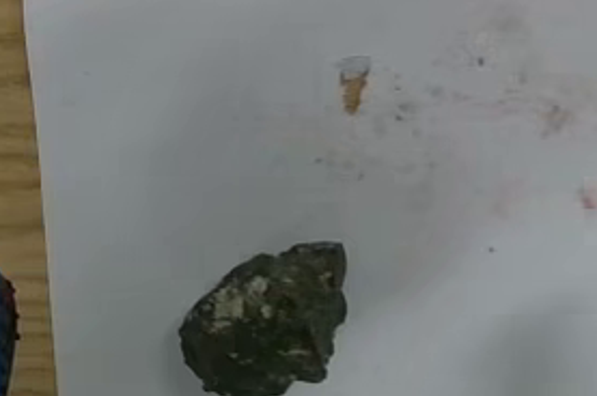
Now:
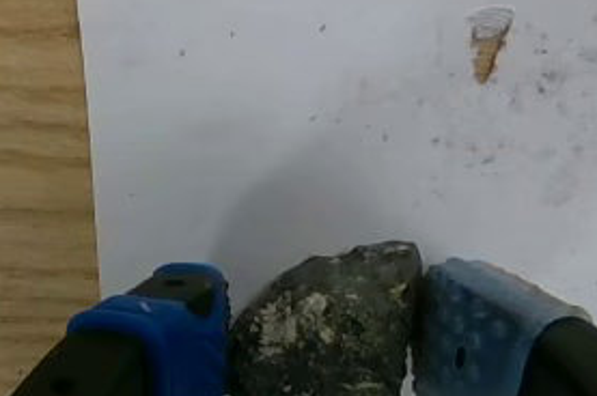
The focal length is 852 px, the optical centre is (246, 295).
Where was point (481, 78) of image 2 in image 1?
[351, 110]
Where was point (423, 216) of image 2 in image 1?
[316, 221]
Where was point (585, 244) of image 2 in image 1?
[443, 242]
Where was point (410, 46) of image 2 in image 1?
[292, 86]
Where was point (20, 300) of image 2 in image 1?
out of view
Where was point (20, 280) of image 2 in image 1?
out of view
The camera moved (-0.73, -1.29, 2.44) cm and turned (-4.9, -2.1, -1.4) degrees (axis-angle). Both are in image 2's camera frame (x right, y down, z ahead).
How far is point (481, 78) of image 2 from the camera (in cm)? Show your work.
Match in image 1: (351, 110)
Lens distortion: small
Corrected for the turn = (351, 110) rotated by (4.9, 2.1, 1.4) degrees = (391, 34)
Disparity in x = 391 - 481 = -90 px
Pixels from centre = 391 - 246 = 145 px
Depth = (focal length * move right - pixels from centre * move ahead) / disparity = (852 * (-0.73) - 145 * 2.44) / (-90) = (-621.96 - 353.8) / (-90) = -975.76 / (-90) = 10.8 cm
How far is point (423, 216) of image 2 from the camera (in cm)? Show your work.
Match in image 1: (316, 221)
Lens distortion: small
Corrected for the turn = (316, 221) rotated by (4.9, 2.1, 1.4) degrees = (351, 149)
Disparity in x = 351 - 423 = -72 px
Pixels from centre = 351 - 246 = 105 px
Depth = (focal length * move right - pixels from centre * move ahead) / disparity = (852 * (-0.73) - 105 * 2.44) / (-72) = (-621.96 - 256.2) / (-72) = -878.16 / (-72) = 12.2 cm
